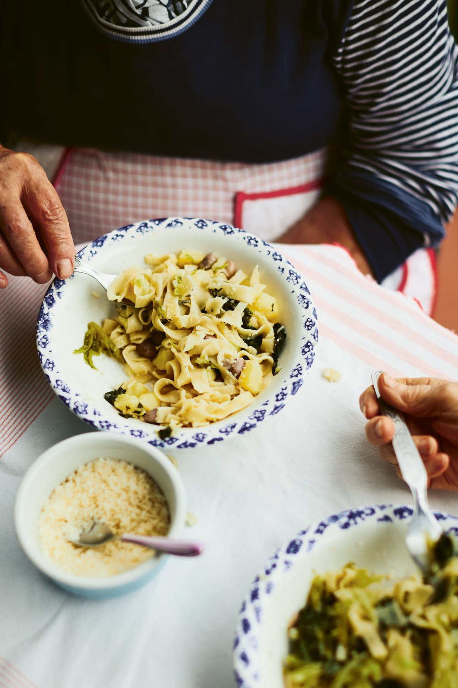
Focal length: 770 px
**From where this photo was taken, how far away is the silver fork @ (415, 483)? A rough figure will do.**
Maybe 539 millimetres.

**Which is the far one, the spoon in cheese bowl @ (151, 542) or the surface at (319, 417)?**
I think the surface at (319, 417).

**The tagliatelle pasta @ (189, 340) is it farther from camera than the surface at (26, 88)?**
nope

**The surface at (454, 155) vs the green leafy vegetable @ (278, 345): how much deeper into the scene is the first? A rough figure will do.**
The surface at (454, 155) is 218 millimetres farther back.

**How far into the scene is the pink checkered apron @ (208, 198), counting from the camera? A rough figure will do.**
874 millimetres from the camera.

